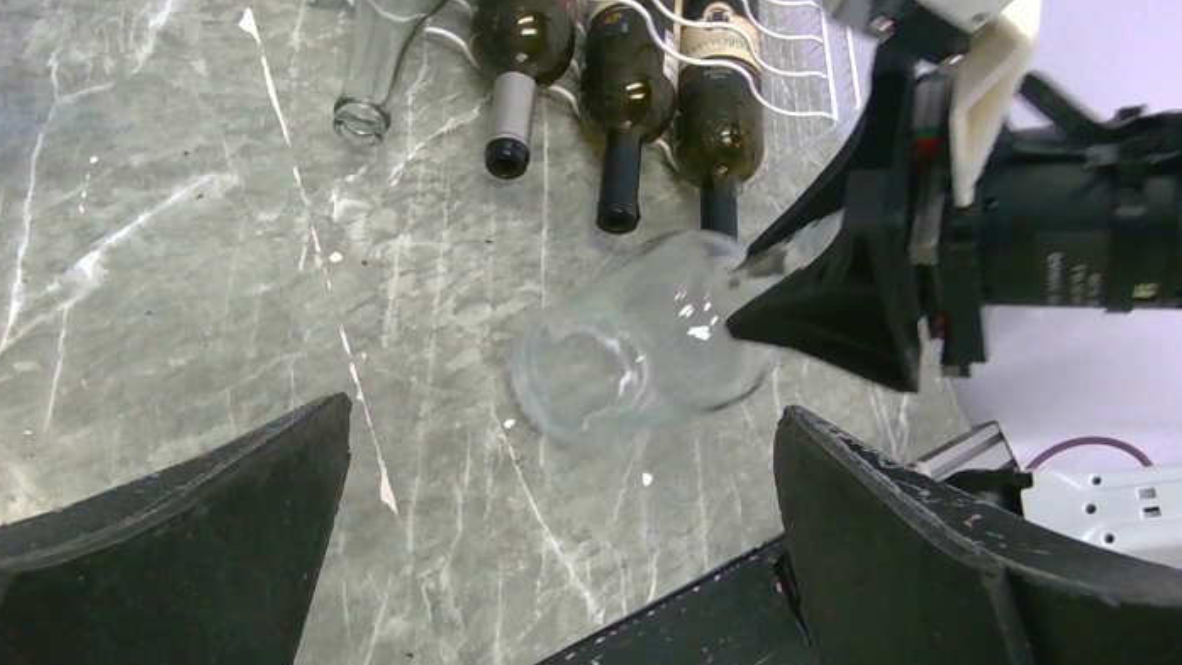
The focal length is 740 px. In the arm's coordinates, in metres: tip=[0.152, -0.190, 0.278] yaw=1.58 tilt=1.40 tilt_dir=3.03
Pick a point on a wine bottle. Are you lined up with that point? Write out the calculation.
Wine bottle: pixel (524, 22)
Where the gripper would land if lowered vertically: (256, 575)
Error right in the image: about 0.083 m
Error up in the image: about 0.356 m
Image right, in the arm's axes = (cos(yaw), sin(yaw)) = (cos(1.58), sin(1.58)) = (-0.009, 1.000)
Image up, in the arm's axes = (-sin(yaw), cos(yaw)) = (-1.000, -0.009)
Move = error right * image right + error up * image up = 0.083 * (-0.009, 1.000) + 0.356 * (-1.000, -0.009) = (-0.357, 0.080) m
Target = tip + move = (0.152, -0.190) + (-0.357, 0.080) = (-0.205, -0.110) m
Distance to move = sqrt((-0.357)^2 + 0.080^2) = 0.366 m
Lined up (within 0.02 m)? 0.366 >= 0.02, so no
